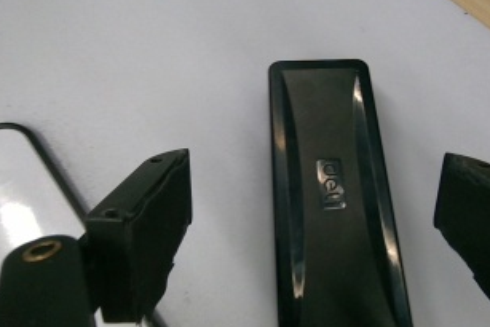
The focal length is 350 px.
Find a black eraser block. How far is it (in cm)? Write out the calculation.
Pixel: (335, 200)
Edge pixels: (274, 202), (388, 196)
Size in the image = sqrt((388 - 274)^2 + (202 - 196)^2) = 114 px
Real size: about 4.7 cm
Distance from the camera = focal length * real size / size in the image = 350 * 4.7 / 114 = 14.4 cm
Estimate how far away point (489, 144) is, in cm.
18.0
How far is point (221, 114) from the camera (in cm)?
18.6
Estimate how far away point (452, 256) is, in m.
0.159
